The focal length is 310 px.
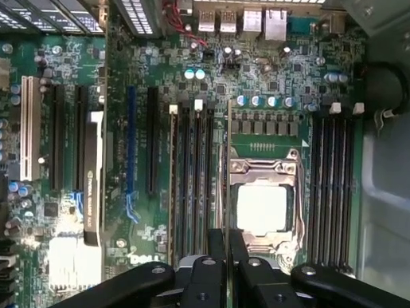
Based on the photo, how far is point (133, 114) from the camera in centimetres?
27.0

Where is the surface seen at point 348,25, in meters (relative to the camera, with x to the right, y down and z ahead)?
(0.124, -0.111, 0.266)

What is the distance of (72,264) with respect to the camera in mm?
266

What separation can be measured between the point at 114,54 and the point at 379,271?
10.40 inches

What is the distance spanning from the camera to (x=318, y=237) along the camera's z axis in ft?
0.93

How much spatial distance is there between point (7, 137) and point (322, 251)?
11.46 inches

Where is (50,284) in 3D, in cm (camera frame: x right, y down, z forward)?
(-13.2, 11.2, 26.9)

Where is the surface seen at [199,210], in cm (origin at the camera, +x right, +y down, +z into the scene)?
(-0.5, 4.9, 27.4)

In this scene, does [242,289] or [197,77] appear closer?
[242,289]

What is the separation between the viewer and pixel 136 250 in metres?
0.28

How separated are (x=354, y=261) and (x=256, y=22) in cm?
22.4

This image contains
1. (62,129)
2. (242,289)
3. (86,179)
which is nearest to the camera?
(242,289)

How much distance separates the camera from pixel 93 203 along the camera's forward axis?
0.20 metres

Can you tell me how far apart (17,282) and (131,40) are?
0.23m

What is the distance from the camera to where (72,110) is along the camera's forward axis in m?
0.27

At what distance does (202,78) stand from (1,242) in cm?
22.1

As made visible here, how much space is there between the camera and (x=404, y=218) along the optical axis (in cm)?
22.9

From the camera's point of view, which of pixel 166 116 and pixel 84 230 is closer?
pixel 84 230

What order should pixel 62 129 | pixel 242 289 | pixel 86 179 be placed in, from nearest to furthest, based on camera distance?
pixel 242 289
pixel 86 179
pixel 62 129

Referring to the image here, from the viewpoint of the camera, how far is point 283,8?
238 mm

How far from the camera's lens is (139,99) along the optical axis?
0.27m

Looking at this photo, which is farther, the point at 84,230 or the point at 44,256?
the point at 44,256

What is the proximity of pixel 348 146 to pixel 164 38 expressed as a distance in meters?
0.19
